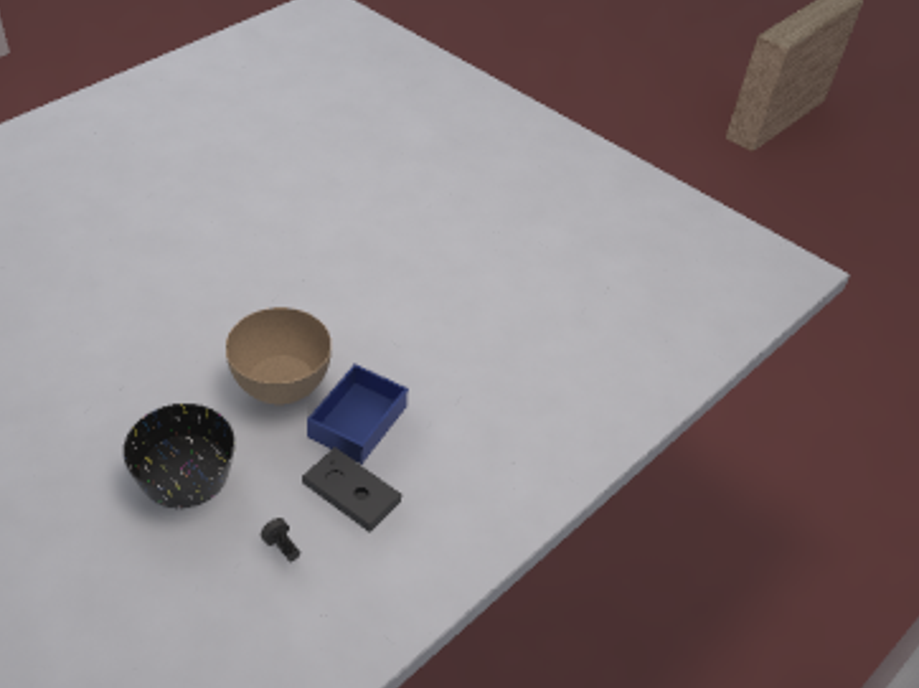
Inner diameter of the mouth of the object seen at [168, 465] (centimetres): 12
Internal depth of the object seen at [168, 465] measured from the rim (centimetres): 4
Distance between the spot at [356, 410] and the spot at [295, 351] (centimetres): 11
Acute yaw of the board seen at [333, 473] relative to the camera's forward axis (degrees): 57
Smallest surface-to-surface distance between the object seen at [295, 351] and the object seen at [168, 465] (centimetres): 5
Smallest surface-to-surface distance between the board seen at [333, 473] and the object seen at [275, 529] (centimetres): 6
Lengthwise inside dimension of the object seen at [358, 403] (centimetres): 10
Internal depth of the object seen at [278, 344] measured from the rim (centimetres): 6
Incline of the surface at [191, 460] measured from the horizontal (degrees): 0
